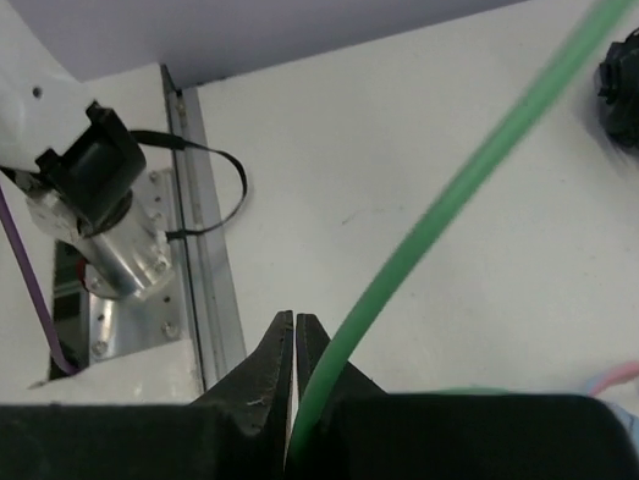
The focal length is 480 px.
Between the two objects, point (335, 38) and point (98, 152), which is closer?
point (98, 152)

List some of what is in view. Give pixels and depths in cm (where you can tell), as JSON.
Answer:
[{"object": "cable", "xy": [477, 170]}, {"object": "table", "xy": [458, 304], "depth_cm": 39.8}]

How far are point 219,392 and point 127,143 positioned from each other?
0.294 m

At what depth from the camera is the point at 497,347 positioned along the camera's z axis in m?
0.375

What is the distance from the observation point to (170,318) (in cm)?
40.2

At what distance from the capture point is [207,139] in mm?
538

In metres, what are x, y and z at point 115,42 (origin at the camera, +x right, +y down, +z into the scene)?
(-0.251, -0.243, 0.579)

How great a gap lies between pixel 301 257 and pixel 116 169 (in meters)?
0.177

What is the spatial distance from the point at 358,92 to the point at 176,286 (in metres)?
0.305

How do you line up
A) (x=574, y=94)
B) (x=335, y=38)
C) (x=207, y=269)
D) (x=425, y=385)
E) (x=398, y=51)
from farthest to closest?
1. (x=335, y=38)
2. (x=398, y=51)
3. (x=574, y=94)
4. (x=207, y=269)
5. (x=425, y=385)

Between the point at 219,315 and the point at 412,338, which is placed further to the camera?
the point at 219,315

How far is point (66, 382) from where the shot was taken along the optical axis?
383 millimetres

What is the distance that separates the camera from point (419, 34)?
61.0cm

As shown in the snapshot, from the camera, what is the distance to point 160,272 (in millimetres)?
424

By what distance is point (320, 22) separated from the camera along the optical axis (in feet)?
2.053

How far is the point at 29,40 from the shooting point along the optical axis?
0.891 ft

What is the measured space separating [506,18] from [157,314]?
0.545m

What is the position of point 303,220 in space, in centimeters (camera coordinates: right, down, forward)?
(-1.6, -1.9, 46.2)
